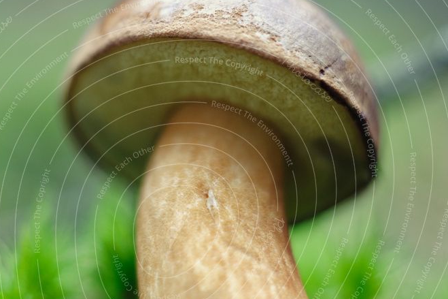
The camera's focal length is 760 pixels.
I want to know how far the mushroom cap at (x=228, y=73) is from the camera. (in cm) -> Estimated at 13.2 centimeters.
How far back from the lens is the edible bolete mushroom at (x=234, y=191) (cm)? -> About 13.4 centimeters from the camera.
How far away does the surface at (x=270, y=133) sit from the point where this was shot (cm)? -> Estimated at 14.2 centimeters.
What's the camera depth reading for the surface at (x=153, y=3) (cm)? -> Its depth is about 12.5 centimeters.
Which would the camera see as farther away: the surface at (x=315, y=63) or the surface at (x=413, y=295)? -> The surface at (x=413, y=295) sits farther back.
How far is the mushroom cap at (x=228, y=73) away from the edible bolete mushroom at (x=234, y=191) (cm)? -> About 2.0 centimeters.
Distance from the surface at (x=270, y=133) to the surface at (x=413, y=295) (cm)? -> 5.4 centimeters
